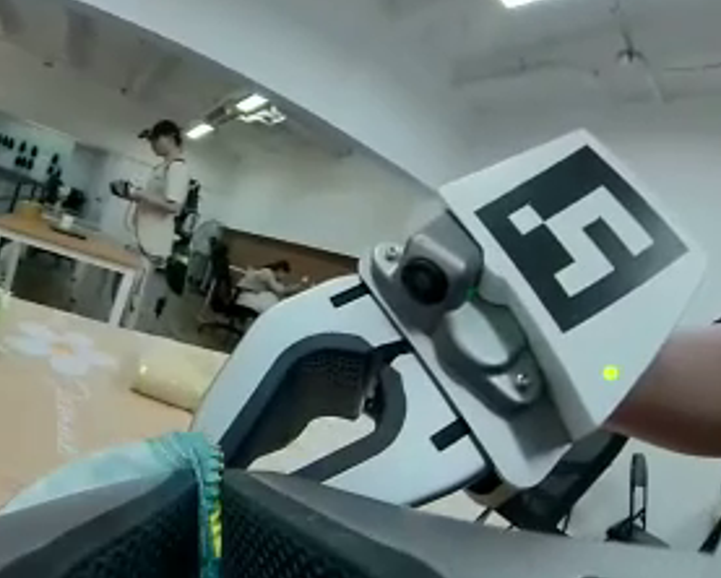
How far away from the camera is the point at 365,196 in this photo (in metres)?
4.930

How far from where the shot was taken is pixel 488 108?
415.5 centimetres

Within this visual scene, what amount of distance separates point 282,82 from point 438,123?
5.586 feet

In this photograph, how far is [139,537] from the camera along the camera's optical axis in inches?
2.61

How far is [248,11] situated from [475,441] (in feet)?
10.370

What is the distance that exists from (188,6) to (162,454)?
9.899 ft

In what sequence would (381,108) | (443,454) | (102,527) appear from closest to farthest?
1. (102,527)
2. (443,454)
3. (381,108)

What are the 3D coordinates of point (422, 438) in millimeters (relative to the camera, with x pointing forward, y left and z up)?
(144, -24, -53)

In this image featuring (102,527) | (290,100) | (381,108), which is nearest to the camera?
(102,527)

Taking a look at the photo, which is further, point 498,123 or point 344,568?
point 498,123

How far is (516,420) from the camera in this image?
0.143 metres

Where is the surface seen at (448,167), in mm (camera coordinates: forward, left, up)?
(3992, -903, 1167)

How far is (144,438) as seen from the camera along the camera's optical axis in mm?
373

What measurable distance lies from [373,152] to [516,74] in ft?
5.091

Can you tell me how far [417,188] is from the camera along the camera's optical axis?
3.972m

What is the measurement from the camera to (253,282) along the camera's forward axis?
447.3cm

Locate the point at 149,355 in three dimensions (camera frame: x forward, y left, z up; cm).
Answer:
(49.8, 29.2, -9.9)

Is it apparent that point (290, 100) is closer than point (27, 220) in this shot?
No

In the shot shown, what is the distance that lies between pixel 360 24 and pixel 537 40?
5.022 feet

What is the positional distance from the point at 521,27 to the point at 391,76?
47.09 inches

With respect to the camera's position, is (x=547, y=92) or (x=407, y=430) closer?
(x=407, y=430)

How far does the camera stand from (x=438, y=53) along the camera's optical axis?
367.0 cm

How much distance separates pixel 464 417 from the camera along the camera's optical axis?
14.6 centimetres
